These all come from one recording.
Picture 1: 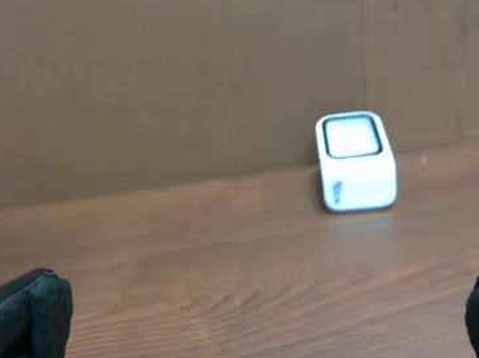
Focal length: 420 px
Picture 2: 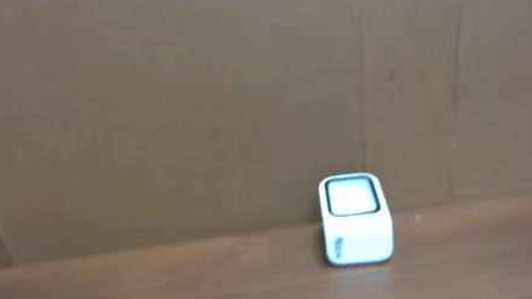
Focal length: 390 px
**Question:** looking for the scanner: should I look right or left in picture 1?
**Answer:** right

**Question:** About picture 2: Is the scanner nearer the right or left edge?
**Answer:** right

